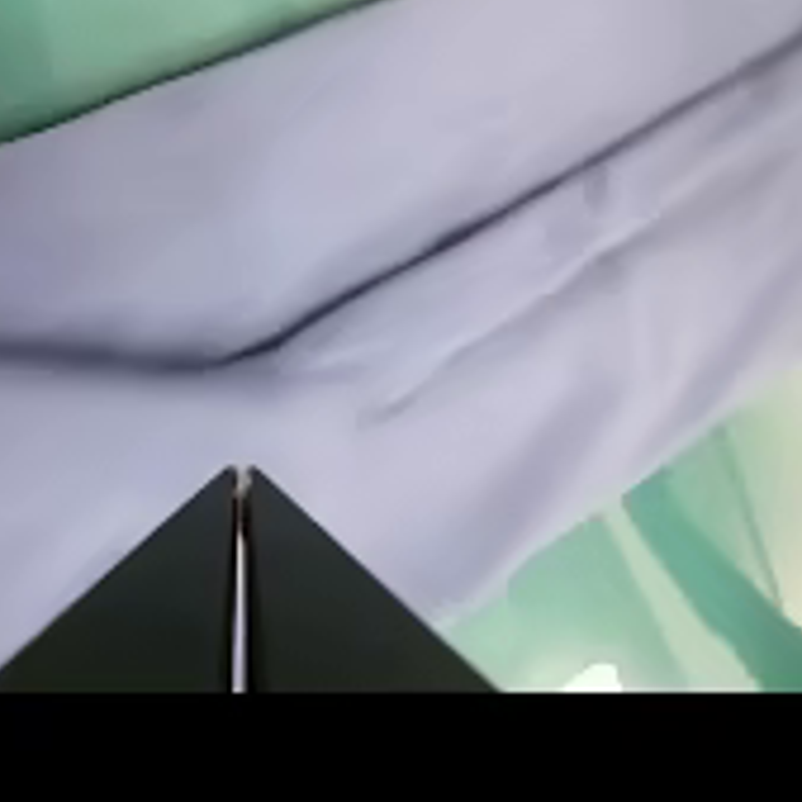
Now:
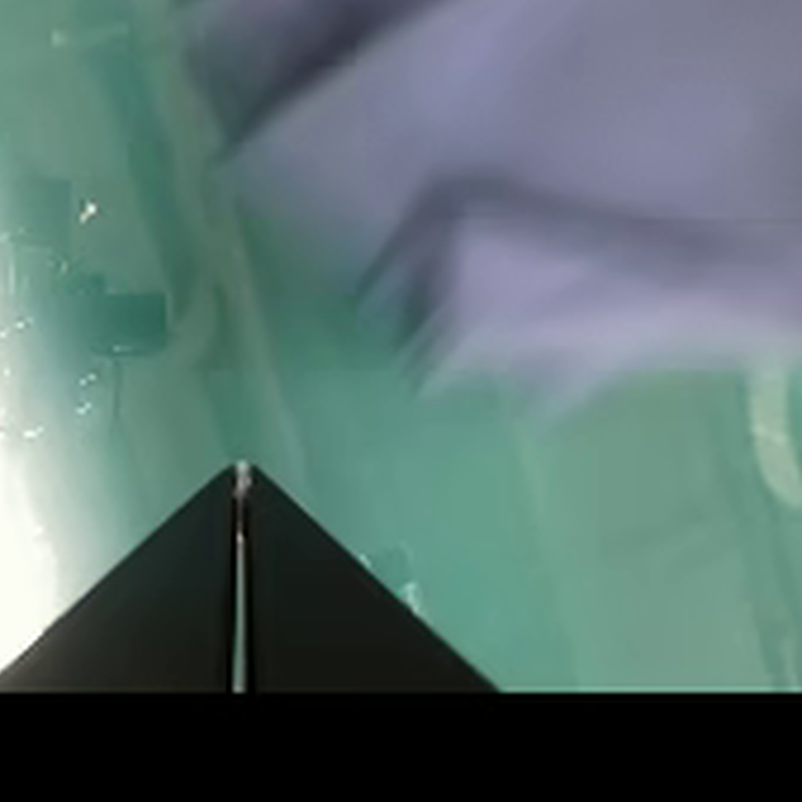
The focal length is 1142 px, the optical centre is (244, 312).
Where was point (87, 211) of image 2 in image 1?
out of view
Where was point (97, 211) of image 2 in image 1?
out of view
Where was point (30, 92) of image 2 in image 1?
out of view
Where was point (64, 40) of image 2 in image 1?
out of view
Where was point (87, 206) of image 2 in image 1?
out of view
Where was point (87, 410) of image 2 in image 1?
out of view
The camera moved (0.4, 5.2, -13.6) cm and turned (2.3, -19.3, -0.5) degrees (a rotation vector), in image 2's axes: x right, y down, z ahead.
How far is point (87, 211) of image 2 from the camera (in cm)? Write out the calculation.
Match in image 1: out of view, so can't triangulate
Depth by eye ~ 40.9 cm
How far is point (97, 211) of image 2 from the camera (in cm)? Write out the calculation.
Match in image 1: out of view, so can't triangulate
Depth by eye ~ 40.9 cm
